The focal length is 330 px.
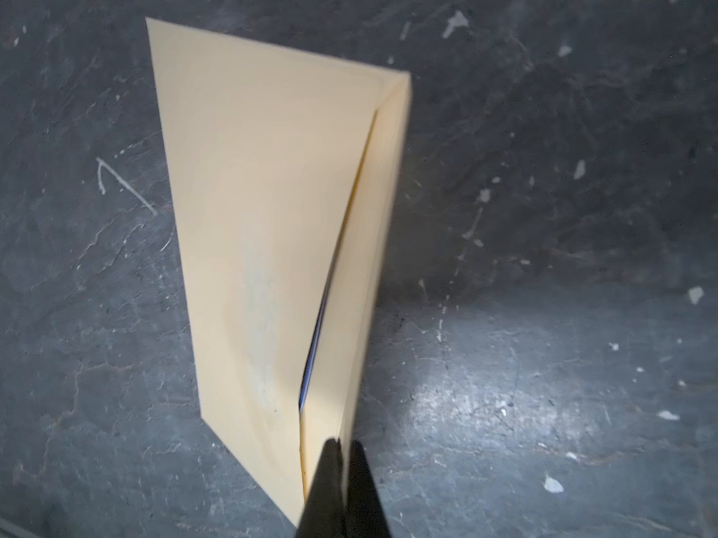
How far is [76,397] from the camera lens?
281 mm

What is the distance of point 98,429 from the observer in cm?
27.5

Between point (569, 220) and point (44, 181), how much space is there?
375 mm

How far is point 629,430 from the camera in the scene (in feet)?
0.474

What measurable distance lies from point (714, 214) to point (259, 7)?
226 mm

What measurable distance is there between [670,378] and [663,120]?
95 mm

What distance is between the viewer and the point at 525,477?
0.161 meters

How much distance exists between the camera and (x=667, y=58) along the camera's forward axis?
126 mm

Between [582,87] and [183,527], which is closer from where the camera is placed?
[582,87]

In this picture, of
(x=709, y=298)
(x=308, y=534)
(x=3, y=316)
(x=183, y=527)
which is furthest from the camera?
(x=3, y=316)

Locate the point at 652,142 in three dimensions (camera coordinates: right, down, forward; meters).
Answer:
(0.113, -0.046, 0.131)

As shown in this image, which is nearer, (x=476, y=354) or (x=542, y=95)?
(x=542, y=95)

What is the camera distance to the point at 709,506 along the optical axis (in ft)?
0.454

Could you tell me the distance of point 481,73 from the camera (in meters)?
0.147

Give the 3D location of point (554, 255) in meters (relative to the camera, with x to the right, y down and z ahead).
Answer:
(0.085, -0.005, 0.146)

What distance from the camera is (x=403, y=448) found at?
18.0cm

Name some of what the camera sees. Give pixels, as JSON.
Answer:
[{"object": "letter", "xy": [314, 349]}]

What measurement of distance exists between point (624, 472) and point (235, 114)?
0.833ft
